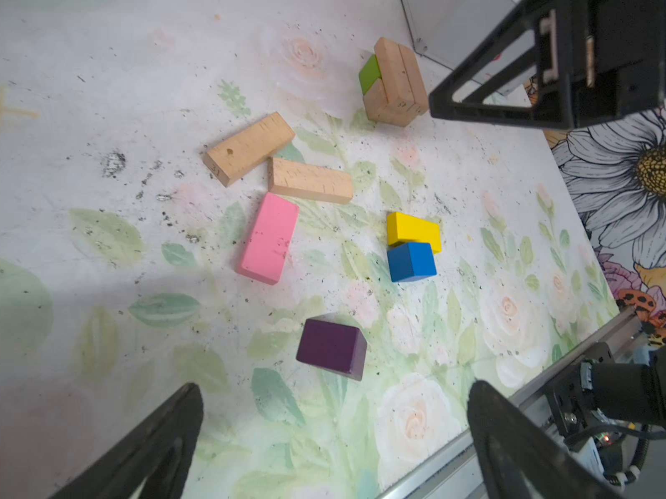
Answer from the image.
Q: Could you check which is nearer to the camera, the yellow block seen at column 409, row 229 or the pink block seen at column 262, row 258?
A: The pink block
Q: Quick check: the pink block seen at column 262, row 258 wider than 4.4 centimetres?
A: Nope
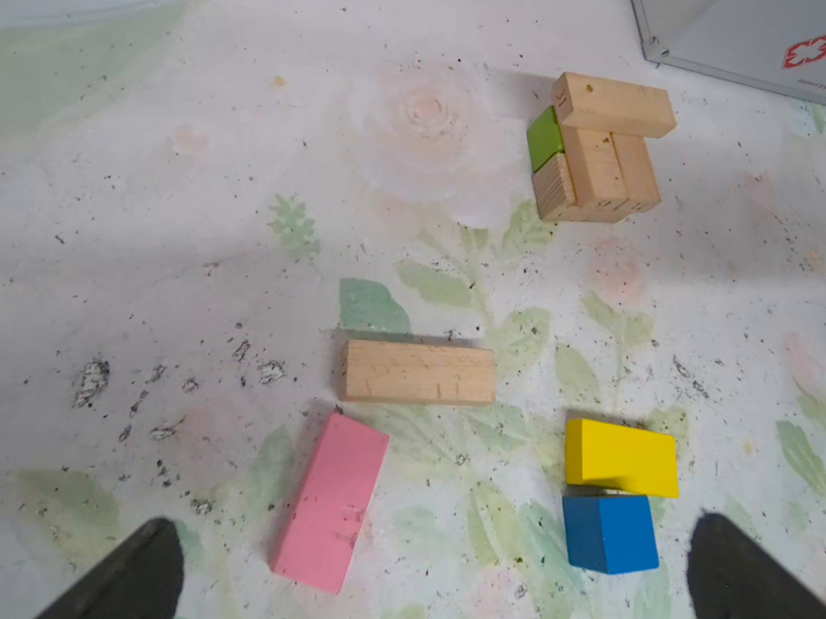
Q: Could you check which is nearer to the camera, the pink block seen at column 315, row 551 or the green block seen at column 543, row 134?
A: The pink block
